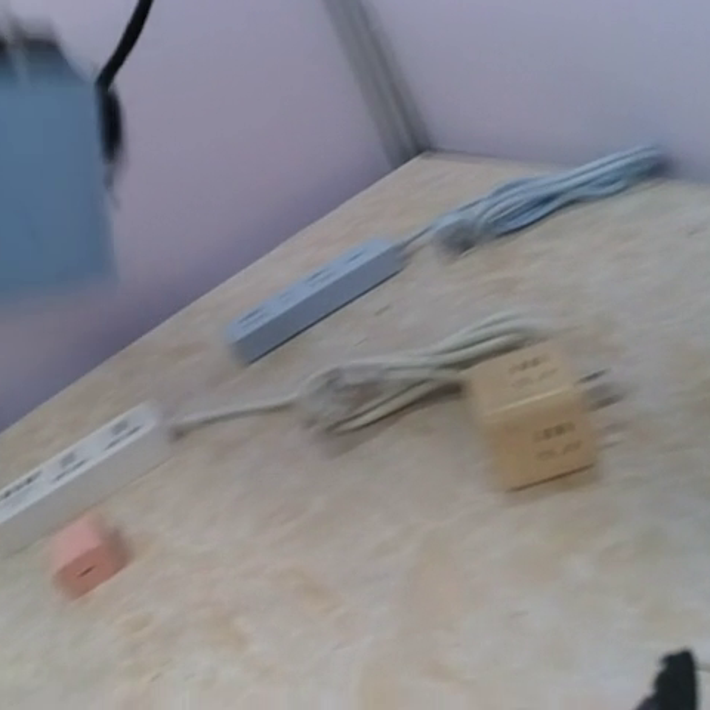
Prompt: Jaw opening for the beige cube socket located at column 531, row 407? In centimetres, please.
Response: 5.4cm

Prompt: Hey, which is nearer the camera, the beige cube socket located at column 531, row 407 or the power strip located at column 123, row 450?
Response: the beige cube socket

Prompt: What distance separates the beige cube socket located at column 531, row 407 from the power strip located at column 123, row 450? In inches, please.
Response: 12.6in

